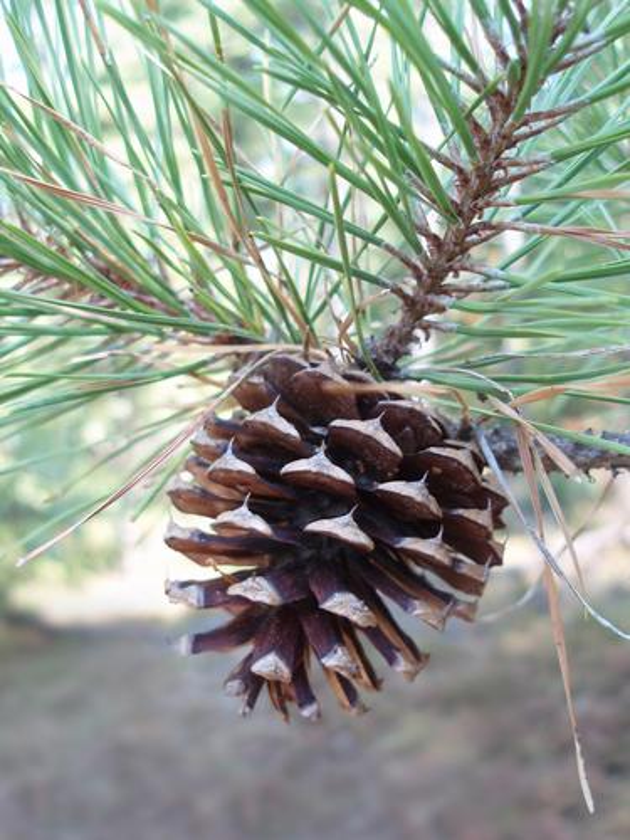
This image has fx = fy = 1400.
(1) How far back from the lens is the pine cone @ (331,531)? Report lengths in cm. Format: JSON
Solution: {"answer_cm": 26.9}
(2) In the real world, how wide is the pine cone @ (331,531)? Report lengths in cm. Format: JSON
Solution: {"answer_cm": 6.7}
